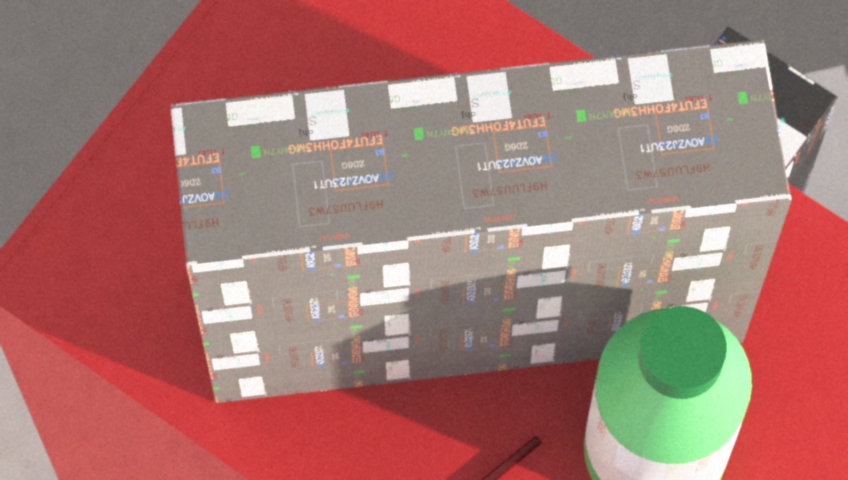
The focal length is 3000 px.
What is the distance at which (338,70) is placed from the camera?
47.88 inches

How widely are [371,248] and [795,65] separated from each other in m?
1.460

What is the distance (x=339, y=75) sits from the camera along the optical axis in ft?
3.987

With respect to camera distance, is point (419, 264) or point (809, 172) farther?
point (809, 172)

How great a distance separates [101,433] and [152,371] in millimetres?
112

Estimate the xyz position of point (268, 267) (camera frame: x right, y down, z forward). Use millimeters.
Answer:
(-53, 9, 1026)

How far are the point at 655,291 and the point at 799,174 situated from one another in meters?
0.504

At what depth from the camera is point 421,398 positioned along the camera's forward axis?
3.838 ft

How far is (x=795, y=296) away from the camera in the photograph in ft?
3.886

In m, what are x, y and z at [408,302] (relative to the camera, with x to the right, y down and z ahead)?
(-0.006, 0.022, 1.080)

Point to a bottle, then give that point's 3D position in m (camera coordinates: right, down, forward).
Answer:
[667,399], at (0.085, 0.056, 1.052)

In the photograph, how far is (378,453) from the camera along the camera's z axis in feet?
3.814

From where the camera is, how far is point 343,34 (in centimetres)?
122.1

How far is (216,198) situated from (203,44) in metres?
0.207

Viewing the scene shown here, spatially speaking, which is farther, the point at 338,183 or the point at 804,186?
the point at 804,186

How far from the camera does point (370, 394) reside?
3.840ft

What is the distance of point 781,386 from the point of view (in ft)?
3.845

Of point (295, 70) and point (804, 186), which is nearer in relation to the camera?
point (295, 70)
